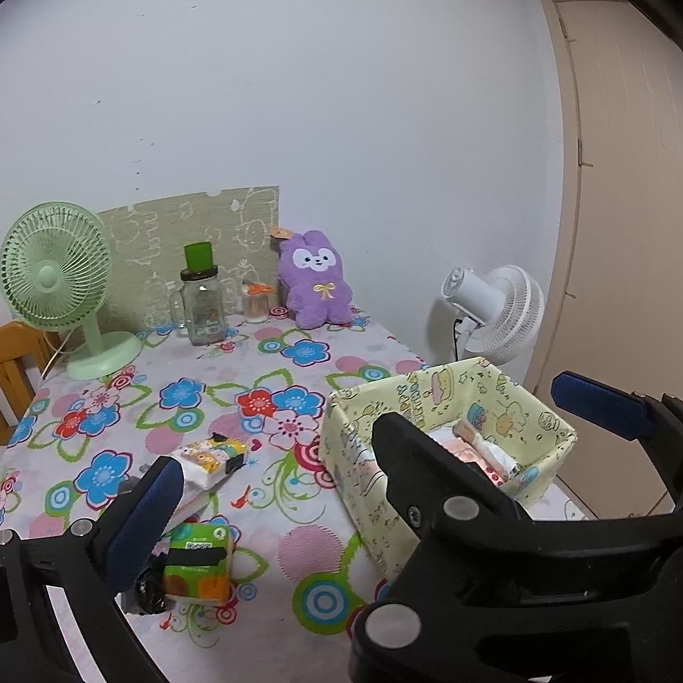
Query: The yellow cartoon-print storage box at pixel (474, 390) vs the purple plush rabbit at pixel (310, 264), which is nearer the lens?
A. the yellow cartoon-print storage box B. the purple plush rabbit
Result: A
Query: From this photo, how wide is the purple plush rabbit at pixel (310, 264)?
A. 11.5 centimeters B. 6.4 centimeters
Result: A
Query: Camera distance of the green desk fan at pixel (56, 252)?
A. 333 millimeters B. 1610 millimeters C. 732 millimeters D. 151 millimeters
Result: A
